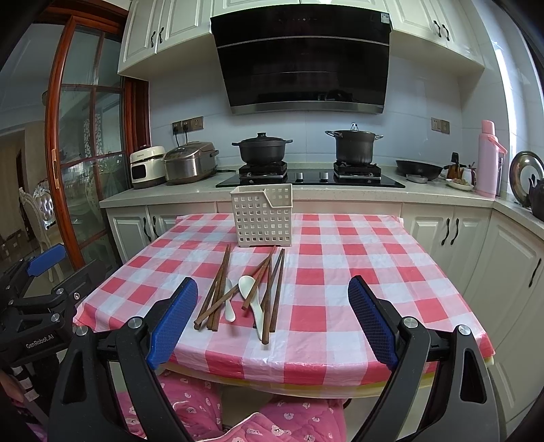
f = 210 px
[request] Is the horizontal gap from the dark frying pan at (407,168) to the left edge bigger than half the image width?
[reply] Yes.
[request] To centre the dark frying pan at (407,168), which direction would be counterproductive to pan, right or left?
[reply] Left.
